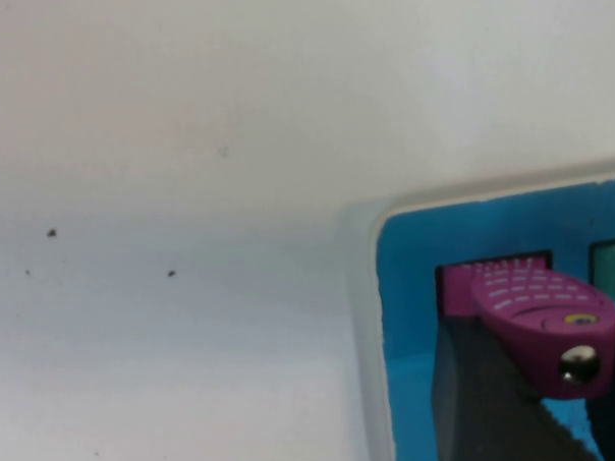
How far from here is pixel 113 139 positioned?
12.4cm

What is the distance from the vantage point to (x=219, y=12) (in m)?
0.12

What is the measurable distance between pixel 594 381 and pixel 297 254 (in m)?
0.06

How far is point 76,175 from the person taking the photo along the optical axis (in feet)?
0.41

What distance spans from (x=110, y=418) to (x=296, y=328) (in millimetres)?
46

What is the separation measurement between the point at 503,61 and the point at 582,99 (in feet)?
0.06

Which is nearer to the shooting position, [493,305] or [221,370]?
[493,305]

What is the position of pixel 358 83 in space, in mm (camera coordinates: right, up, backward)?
(10, 29, -123)

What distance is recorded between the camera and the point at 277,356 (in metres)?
0.14

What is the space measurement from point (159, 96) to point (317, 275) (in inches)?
1.91

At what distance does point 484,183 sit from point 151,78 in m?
0.07

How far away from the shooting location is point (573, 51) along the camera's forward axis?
0.401 ft

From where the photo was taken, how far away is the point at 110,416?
0.455ft

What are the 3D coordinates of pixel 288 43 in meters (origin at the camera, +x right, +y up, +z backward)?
(-0.004, 0.036, -0.121)

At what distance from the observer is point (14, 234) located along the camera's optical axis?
0.13 m

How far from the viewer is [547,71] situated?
0.403ft

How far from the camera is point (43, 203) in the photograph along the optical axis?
0.416 feet

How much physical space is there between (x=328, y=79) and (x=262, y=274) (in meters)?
0.04

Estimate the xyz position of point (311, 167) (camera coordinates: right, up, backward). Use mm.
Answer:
(1, 13, -126)

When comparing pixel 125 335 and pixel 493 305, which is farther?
pixel 125 335
